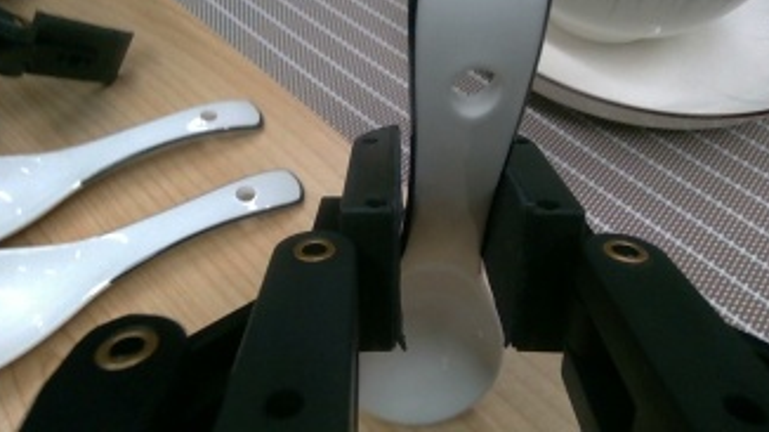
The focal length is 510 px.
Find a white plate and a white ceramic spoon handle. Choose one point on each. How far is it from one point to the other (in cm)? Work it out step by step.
White plate: pixel (706, 79), depth ≈ 22.0 cm
White ceramic spoon handle: pixel (225, 116), depth ≈ 20.4 cm
Gap in the image plane ≈ 20.3 cm
Depth gap = 22.0 - 20.4 = 1.6 cm
Total distance = √(gap in the image plane² + depth gap²) = √(20.3² + 1.6²) = 20.4 cm
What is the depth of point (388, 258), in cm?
7.8
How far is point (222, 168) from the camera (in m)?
0.20
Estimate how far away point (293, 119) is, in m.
0.21
